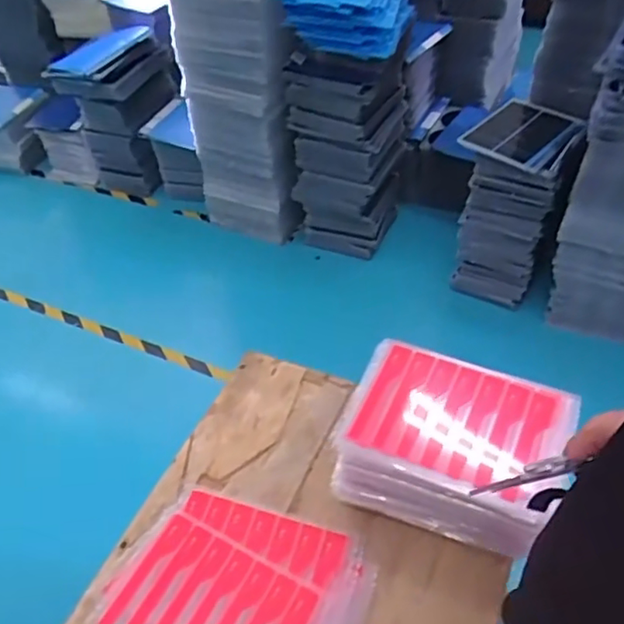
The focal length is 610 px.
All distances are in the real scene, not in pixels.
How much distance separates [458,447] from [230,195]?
1.470 m

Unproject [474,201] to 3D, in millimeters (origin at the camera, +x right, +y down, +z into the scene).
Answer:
(440, -300, 1663)

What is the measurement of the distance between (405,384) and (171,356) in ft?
3.615

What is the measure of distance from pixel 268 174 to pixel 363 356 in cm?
88.4

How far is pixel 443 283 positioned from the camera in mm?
2222

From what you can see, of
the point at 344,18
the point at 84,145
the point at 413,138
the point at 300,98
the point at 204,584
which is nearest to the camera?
the point at 204,584

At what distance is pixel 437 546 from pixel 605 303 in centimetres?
108.9

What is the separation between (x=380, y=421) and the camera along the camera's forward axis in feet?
2.592

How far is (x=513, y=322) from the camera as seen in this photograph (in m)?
1.793

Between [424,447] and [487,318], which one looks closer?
[424,447]

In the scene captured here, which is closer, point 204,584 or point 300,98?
point 204,584

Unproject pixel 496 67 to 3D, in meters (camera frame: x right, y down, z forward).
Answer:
(0.647, -0.857, 2.168)

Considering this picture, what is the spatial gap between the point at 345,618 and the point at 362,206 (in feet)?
4.367

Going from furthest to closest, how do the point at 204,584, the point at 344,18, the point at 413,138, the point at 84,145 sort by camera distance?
the point at 84,145
the point at 413,138
the point at 344,18
the point at 204,584

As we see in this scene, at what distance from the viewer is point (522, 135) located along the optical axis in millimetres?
1615

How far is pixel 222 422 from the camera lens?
93.5cm

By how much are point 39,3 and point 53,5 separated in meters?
0.054

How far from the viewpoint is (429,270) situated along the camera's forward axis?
2217mm

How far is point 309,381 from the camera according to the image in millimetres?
971

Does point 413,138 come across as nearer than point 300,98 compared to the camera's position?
No

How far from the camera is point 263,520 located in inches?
32.23

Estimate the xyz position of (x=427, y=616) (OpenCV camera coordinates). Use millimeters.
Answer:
(142, 374, 743)

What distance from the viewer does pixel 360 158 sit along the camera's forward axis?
68.34 inches
